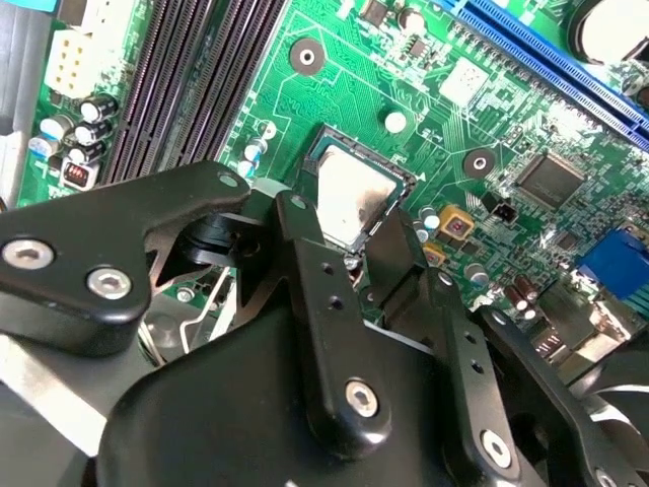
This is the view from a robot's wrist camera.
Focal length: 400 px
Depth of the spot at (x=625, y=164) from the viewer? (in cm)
15.2

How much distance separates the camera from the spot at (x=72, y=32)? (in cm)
12.5

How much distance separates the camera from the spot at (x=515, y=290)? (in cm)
17.6

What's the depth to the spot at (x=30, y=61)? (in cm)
14.9

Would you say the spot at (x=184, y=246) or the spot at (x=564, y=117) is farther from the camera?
spot at (x=564, y=117)

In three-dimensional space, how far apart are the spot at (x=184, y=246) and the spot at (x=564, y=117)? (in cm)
13.8

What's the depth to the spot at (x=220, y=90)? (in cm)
13.7

